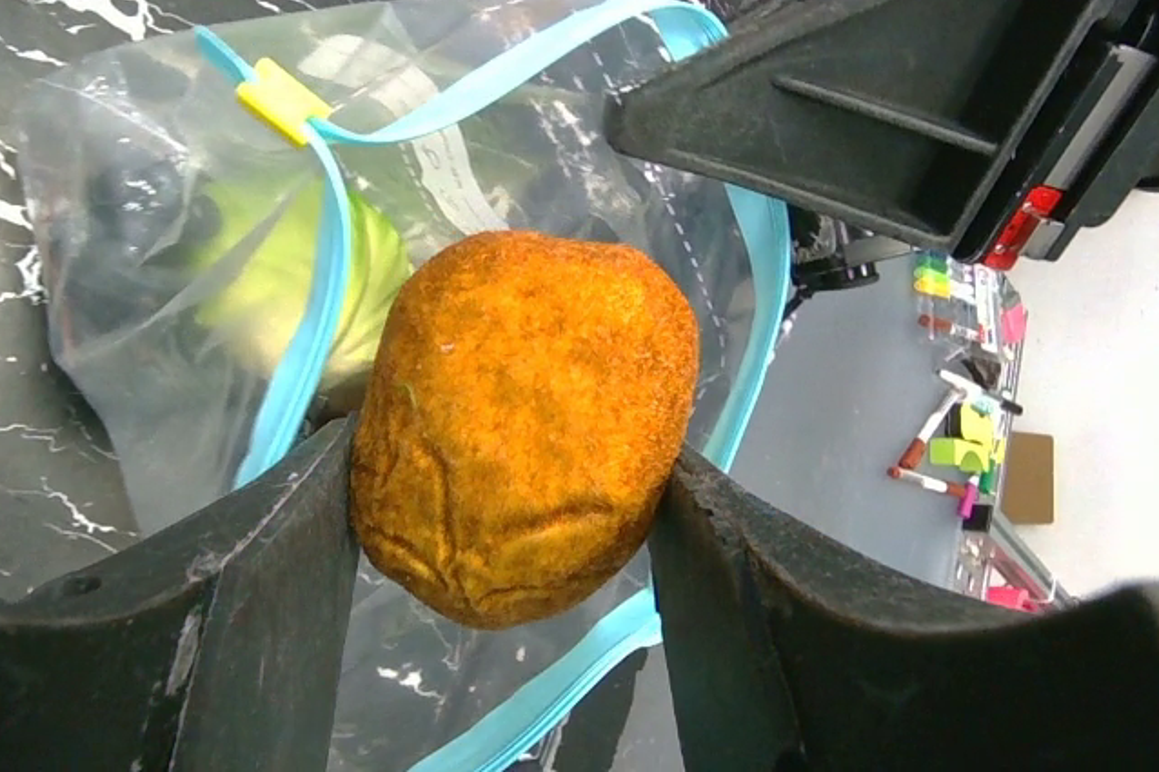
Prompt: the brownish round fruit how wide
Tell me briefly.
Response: Just about 0.046 metres.

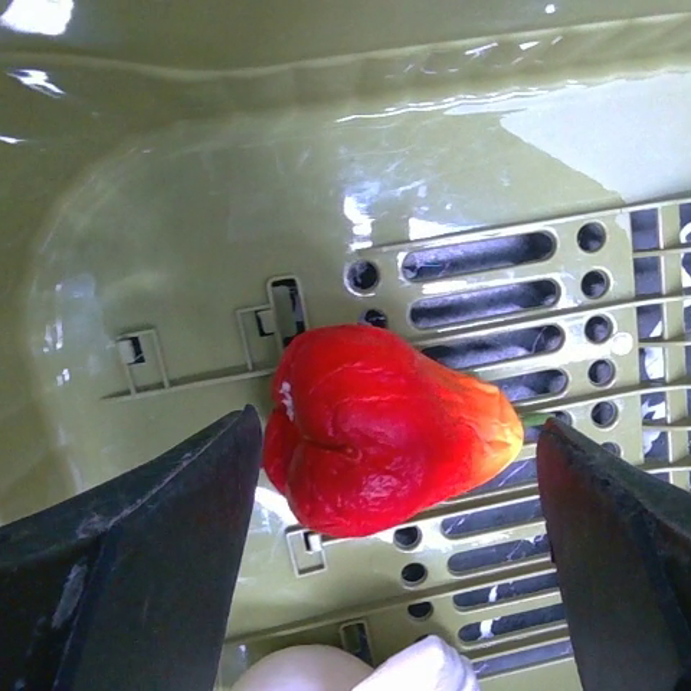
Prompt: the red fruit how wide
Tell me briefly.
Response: Just about 0.060 metres.

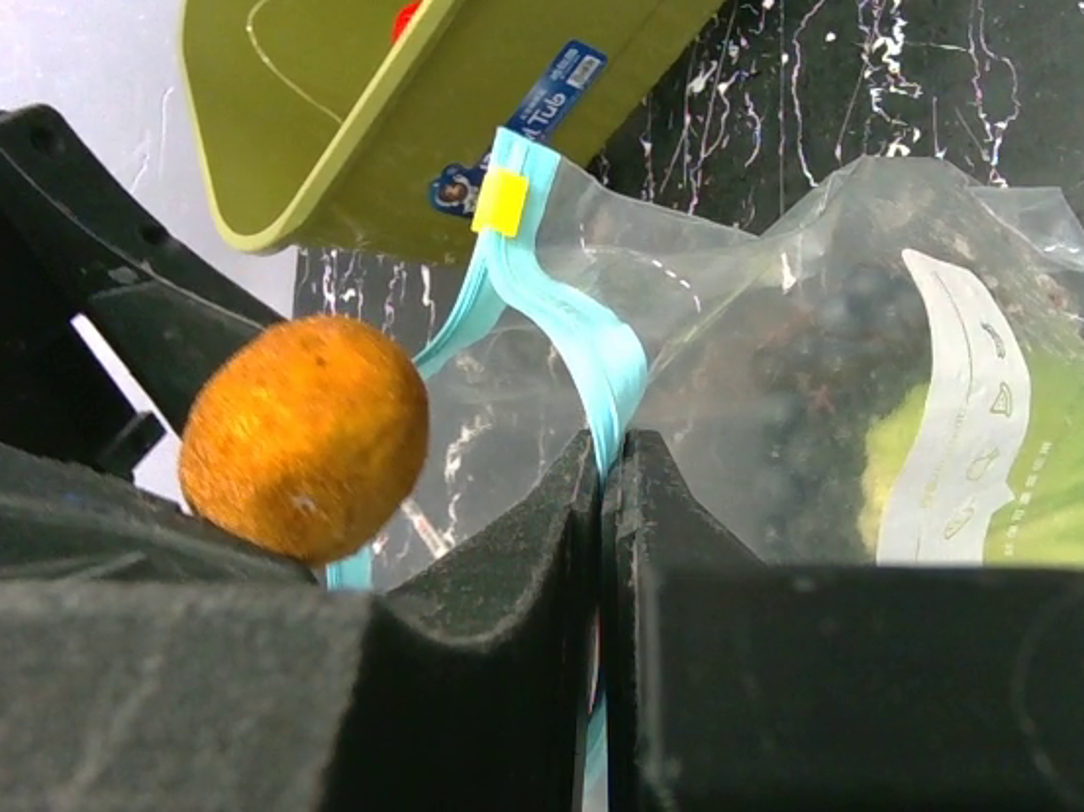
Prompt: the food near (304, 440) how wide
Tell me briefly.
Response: Just about 0.047 metres.

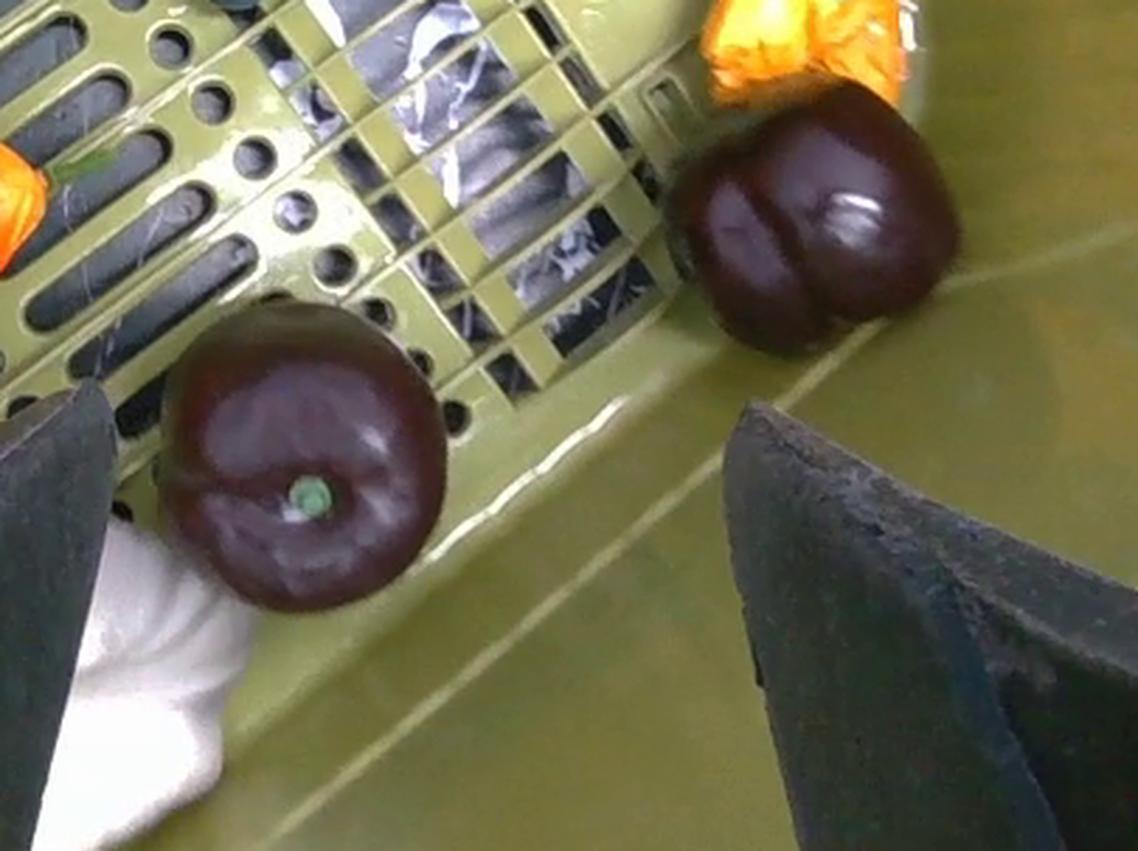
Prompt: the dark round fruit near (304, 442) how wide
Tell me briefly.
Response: Just about 0.057 metres.

